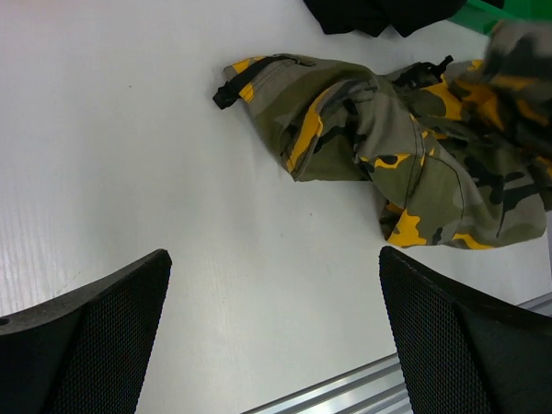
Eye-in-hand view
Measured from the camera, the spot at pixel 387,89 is 35.5 centimeters away.
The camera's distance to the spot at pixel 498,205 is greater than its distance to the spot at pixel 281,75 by 6.1 centimeters.
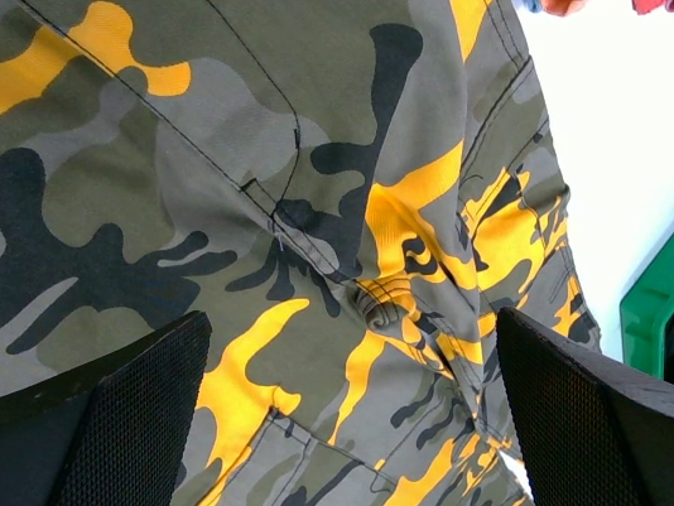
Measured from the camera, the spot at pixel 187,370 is 13.1 centimeters away.
